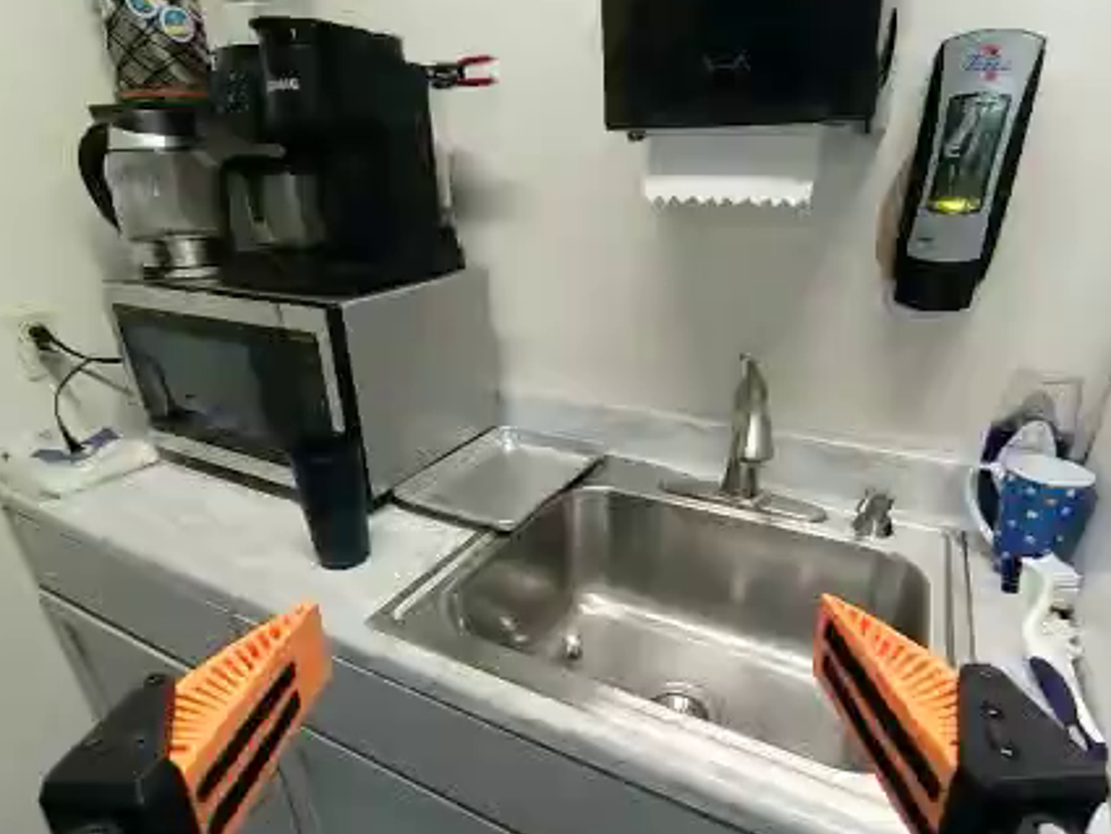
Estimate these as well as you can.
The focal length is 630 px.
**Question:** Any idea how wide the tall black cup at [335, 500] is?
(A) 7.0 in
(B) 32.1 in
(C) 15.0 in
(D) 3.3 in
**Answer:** (D) 3.3 in

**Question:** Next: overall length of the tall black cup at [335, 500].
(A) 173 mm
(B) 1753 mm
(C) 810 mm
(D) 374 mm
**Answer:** (A) 173 mm

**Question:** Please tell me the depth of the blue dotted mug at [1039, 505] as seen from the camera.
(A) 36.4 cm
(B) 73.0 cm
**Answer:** (B) 73.0 cm

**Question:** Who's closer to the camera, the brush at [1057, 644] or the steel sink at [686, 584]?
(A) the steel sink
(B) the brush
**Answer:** (B) the brush

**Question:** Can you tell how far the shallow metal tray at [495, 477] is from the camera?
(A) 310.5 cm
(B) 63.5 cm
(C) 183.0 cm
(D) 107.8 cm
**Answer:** (D) 107.8 cm

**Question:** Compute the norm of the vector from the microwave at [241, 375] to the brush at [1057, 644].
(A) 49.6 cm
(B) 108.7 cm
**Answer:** (B) 108.7 cm

